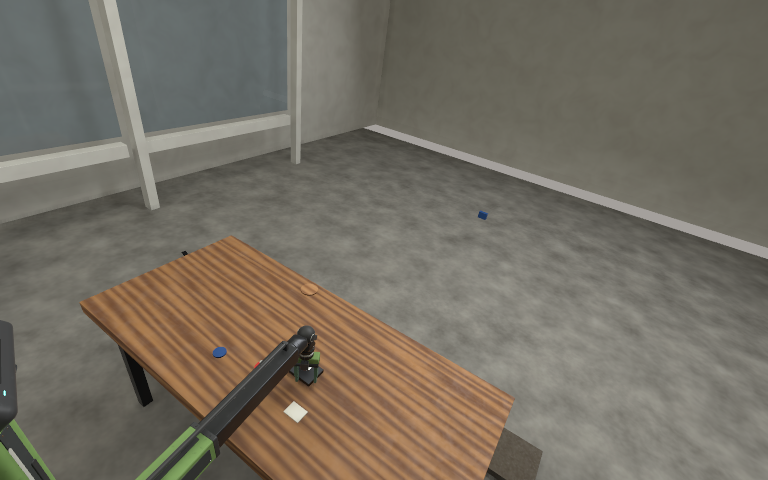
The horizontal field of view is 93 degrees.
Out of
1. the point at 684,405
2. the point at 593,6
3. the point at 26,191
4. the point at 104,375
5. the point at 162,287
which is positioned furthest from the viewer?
the point at 593,6

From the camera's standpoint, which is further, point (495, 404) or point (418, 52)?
point (418, 52)

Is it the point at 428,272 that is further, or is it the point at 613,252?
the point at 613,252

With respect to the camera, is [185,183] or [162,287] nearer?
[162,287]

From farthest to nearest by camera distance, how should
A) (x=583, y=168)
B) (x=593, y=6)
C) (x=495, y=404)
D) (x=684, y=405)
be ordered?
(x=583, y=168) → (x=593, y=6) → (x=684, y=405) → (x=495, y=404)

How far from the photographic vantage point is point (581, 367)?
305.9 centimetres

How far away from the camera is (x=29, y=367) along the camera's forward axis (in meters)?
2.408

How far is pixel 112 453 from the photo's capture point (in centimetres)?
204.8

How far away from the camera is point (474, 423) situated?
5.152 feet

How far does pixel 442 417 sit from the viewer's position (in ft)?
5.164

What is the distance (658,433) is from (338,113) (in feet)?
22.168

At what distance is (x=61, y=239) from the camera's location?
354.8cm

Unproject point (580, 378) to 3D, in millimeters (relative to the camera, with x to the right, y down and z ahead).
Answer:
(1590, 1120, 2958)

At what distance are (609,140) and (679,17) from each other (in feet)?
5.994

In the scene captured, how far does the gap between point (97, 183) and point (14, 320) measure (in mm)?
2030

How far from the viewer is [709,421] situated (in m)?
2.774

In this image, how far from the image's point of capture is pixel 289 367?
1364 millimetres

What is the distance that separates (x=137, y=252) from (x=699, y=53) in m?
7.628

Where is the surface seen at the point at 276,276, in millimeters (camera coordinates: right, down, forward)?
(-649, 221, 2209)

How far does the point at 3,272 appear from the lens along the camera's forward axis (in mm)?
3084

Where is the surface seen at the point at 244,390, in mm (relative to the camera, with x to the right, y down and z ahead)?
(-460, 496, 1206)

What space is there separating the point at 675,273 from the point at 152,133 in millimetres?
6735

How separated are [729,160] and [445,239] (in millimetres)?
4682
